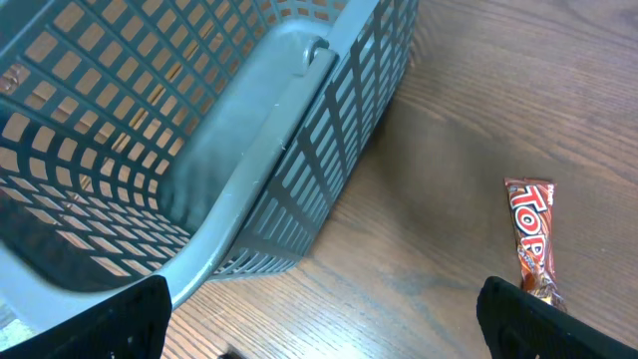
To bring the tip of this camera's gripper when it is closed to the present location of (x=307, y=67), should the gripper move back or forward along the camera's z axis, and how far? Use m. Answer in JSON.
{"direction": "forward", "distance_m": 0.065}

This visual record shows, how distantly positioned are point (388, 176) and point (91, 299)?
1.116 ft

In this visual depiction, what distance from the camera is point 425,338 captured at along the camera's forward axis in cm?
34.4

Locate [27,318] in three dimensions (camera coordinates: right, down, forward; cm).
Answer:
(-12.5, 5.9, 13.7)

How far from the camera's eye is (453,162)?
407 mm

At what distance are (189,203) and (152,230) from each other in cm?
9.7

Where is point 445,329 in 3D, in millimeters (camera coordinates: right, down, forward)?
(132, 160, 344)

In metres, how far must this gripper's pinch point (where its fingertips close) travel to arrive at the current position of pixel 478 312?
0.049

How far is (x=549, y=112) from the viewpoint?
406 millimetres

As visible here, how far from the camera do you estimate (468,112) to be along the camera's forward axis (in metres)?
0.427

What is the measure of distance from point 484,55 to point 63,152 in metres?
0.529

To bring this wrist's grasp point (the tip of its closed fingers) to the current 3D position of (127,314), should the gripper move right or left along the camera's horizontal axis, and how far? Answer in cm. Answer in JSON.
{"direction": "left", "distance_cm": 4.7}

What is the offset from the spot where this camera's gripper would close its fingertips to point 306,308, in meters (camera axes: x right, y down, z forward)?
(-0.017, 0.117, 0.284)

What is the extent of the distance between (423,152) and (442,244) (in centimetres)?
12.0

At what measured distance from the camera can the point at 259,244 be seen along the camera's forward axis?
0.723 feet

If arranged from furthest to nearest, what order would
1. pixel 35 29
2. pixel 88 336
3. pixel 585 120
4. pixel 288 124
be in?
1. pixel 585 120
2. pixel 35 29
3. pixel 288 124
4. pixel 88 336

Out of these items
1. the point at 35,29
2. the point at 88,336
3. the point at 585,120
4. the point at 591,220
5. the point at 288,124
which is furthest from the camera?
the point at 585,120

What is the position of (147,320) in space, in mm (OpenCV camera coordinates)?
(-48, 39, 88)

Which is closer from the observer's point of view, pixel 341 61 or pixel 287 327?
pixel 341 61

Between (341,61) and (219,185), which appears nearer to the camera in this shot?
(341,61)

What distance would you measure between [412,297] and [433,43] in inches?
14.18

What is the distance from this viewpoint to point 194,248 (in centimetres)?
13.6

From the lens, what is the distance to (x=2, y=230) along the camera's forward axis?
16.6cm

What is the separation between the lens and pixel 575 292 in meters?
0.332

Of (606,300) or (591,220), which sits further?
(591,220)

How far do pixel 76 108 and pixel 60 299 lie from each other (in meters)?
0.265

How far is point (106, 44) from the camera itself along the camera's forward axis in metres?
0.329
